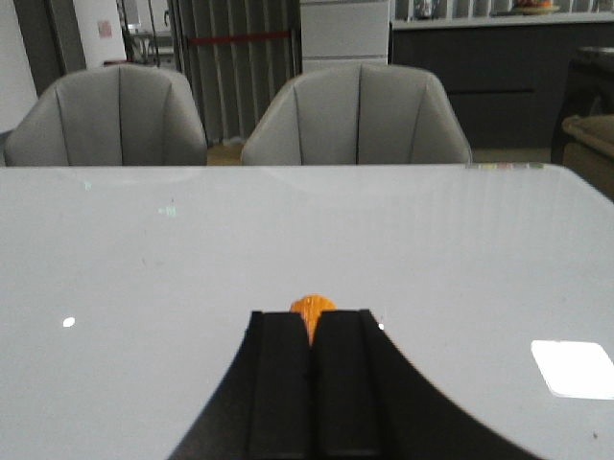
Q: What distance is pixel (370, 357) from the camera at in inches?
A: It's 4 inches away.
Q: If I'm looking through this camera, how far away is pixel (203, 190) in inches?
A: I'd say 32 inches.
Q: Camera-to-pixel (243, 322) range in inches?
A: 18 inches from the camera.
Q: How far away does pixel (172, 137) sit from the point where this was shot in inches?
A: It's 46 inches away.
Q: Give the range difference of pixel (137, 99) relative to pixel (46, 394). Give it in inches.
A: The gap is 33 inches.
